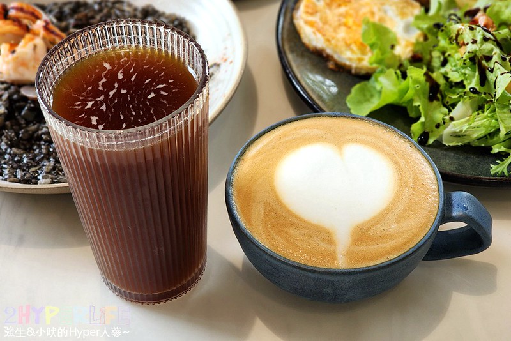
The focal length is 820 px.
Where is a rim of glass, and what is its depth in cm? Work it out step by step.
Location: (123, 23)
Endpoints: (35, 84), (206, 64)
Apparent span = sqrt((206 - 35)^2 + (84 - 64)^2) = 172 px
Real span: about 8.5 cm
Distance from the camera = focal length * real span / apparent span = 820 * 8.5 / 172 = 40.5 cm
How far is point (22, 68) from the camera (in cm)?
56.7
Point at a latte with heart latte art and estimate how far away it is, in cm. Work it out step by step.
Location: (336, 193)
Endpoints: (232, 183), (437, 200)
Apparent span = sqrt((437 - 232)^2 + (200 - 183)^2) = 206 px
Real span: about 11.1 cm
Distance from the camera = focal length * real span / apparent span = 820 * 11.1 / 206 = 44.2 cm
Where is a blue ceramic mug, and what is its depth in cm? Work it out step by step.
Location: (361, 272)
Endpoints: (225, 189), (490, 230)
Apparent span = sqrt((490 - 225)^2 + (230 - 189)^2) = 268 px
Real span: about 14.1 cm
Distance from the camera = focal length * real span / apparent span = 820 * 14.1 / 268 = 43.1 cm
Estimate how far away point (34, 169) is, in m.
0.505
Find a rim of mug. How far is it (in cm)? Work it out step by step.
Location: (330, 269)
Endpoints: (225, 189), (441, 214)
Apparent span = sqrt((441 - 225)^2 + (214 - 189)^2) = 217 px
Real span: about 11.1 cm
Distance from the camera = focal length * real span / apparent span = 820 * 11.1 / 217 = 41.9 cm
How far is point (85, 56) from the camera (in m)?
0.424
